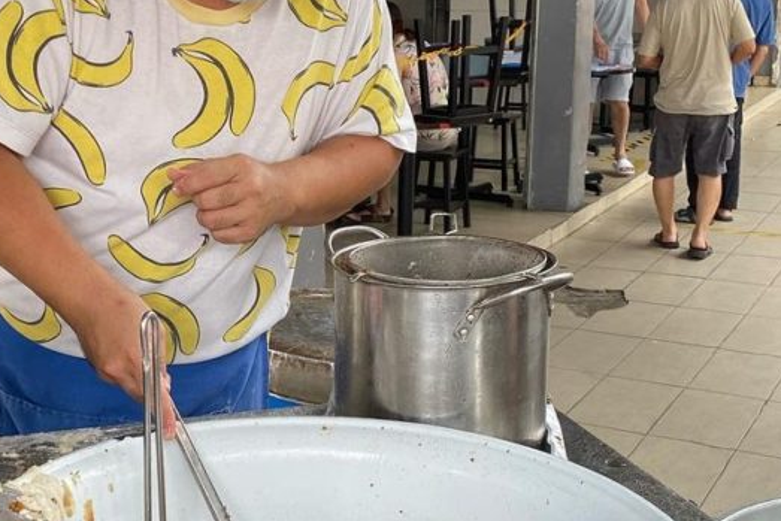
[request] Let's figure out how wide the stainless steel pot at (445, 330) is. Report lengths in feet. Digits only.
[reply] 0.7
